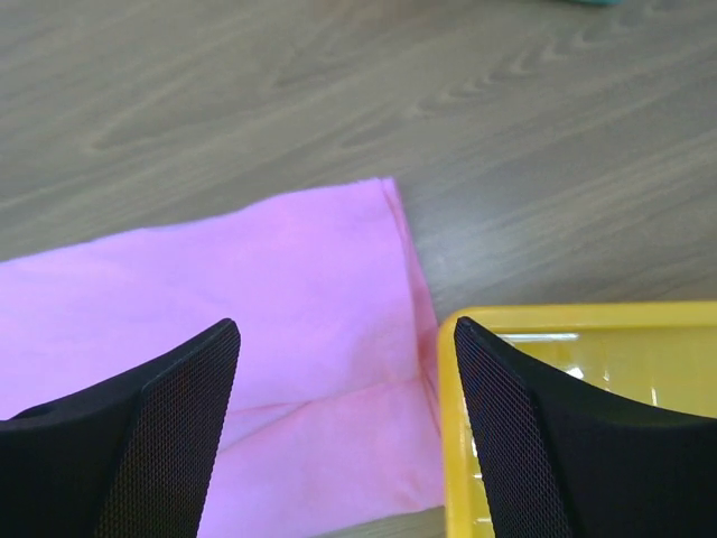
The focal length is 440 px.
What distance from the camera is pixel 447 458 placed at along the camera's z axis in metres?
0.21

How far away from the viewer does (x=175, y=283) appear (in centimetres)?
28.7

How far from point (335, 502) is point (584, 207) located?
0.24 meters

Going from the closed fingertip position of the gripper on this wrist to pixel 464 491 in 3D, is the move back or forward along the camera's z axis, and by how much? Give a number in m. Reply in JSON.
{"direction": "forward", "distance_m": 0.064}

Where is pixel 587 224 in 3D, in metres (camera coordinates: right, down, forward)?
(0.142, -0.029, 0.274)

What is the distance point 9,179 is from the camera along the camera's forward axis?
0.30 m

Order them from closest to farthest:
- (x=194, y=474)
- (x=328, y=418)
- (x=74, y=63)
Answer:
(x=194, y=474) → (x=328, y=418) → (x=74, y=63)

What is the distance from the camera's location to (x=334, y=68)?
29.7cm

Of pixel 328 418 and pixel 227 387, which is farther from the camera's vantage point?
pixel 328 418

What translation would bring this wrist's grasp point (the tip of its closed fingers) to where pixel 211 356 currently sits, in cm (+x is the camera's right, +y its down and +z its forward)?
(-3.6, 0.4, -2.6)

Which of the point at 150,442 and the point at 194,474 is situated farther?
the point at 194,474

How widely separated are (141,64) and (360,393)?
0.27m

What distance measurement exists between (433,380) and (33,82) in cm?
34.6

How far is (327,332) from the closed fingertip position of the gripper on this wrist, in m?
0.13

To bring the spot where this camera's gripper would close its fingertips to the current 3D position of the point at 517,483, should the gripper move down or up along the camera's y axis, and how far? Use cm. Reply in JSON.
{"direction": "down", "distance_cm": 2.4}

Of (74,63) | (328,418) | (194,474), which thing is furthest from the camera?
(74,63)

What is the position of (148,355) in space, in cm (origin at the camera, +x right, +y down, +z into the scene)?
(-13.8, 5.5, 28.3)

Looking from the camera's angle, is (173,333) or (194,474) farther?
(173,333)

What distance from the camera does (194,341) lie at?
123 mm

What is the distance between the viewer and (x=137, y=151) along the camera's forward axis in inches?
11.80

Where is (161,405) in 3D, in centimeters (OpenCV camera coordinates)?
(-4.3, 2.9, 9.3)

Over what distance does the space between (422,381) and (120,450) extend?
21.0 cm

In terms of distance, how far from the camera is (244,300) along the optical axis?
282 mm

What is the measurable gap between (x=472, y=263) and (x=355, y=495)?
0.520ft

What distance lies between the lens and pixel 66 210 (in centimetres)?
29.8

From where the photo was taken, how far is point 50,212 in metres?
0.30

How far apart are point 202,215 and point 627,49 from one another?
301mm
